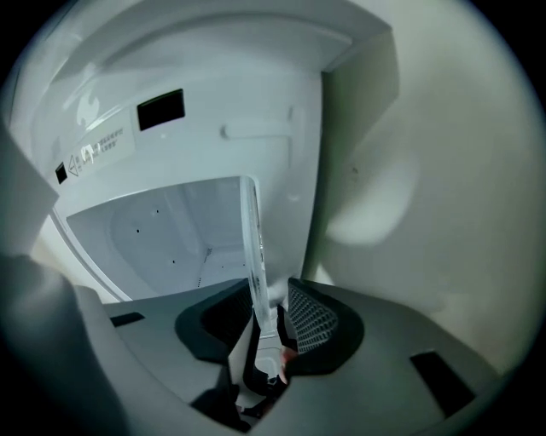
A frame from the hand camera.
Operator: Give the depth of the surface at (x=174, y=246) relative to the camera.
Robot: about 25.9 cm
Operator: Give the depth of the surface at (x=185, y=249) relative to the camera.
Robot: about 29.7 cm
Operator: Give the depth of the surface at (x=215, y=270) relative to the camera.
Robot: about 32.2 cm
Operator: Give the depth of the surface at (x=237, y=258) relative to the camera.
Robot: about 35.9 cm
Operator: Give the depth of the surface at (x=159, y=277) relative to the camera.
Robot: about 19.3 cm
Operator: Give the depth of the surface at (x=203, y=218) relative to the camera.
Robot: about 32.7 cm
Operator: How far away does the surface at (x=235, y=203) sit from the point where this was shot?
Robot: about 32.8 cm
